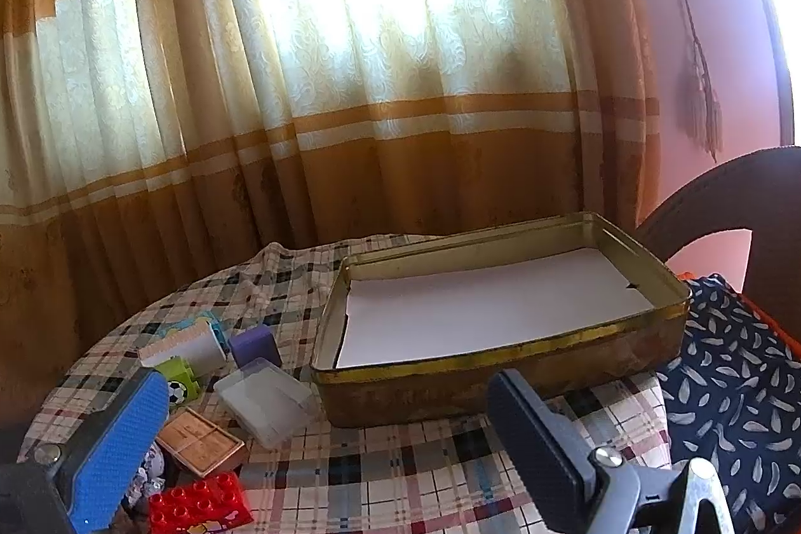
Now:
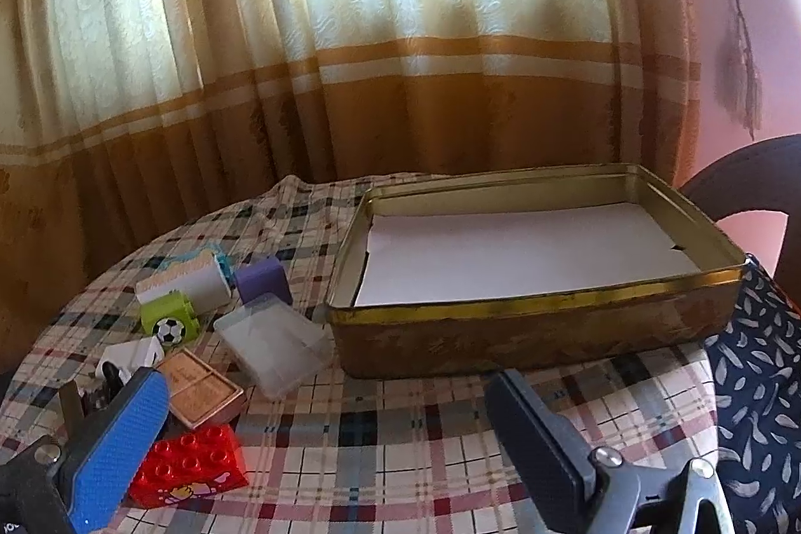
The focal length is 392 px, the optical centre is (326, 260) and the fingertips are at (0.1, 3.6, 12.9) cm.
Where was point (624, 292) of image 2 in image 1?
[574, 337]
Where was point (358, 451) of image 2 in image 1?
[345, 488]
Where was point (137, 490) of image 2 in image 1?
[157, 530]
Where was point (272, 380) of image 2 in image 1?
[268, 433]
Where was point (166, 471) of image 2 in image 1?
[182, 512]
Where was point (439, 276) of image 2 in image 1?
[412, 334]
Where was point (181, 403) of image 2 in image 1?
[190, 456]
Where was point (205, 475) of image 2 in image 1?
[217, 514]
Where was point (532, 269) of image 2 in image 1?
[496, 320]
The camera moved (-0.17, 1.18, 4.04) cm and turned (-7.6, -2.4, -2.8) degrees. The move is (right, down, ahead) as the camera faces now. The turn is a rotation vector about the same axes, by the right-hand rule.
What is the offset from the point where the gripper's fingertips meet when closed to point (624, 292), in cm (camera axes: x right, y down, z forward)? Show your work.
In image 1: (574, 337)
Lens distortion: too large to triangulate
Estimated depth ≈ 16.2 cm
Right of the camera ≈ 15.8 cm
Down from the camera ≈ 1.7 cm
Offset = (right, down, depth) − fingertips = (15.8, 1.7, 16.2) − (0.1, 3.6, 12.9) = (15.7, -1.9, 3.3) cm
Would the fingertips close on that exact spot? no
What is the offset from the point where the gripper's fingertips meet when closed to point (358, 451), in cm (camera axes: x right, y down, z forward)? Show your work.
In image 1: (345, 488)
Lens distortion: too large to triangulate
Estimated depth ≈ 18.7 cm
Right of the camera ≈ 1.7 cm
Down from the camera ≈ 10.0 cm
Offset = (right, down, depth) − fingertips = (1.7, 10.0, 18.7) − (0.1, 3.6, 12.9) = (1.6, 6.4, 5.8) cm
Would the fingertips close on that exact spot? no
